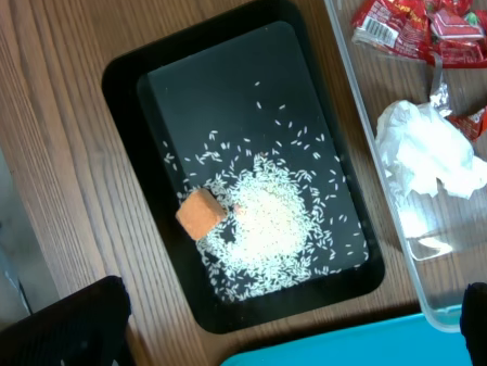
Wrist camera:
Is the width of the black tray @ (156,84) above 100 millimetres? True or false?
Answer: true
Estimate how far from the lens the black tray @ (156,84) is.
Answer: approximately 339 millimetres
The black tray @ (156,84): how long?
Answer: approximately 276 millimetres
